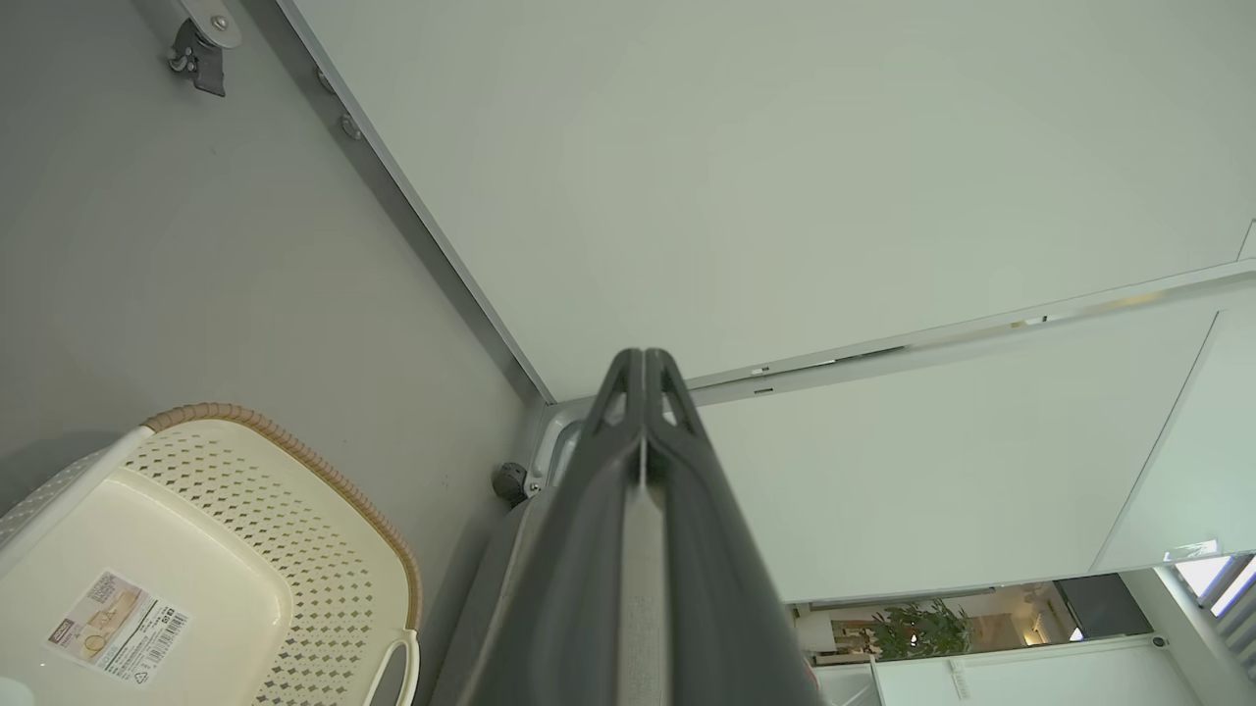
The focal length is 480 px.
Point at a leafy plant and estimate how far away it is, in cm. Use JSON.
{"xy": [918, 628], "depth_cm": 421.8}
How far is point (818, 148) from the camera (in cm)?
61.1
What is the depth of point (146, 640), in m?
0.36
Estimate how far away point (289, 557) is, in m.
0.45
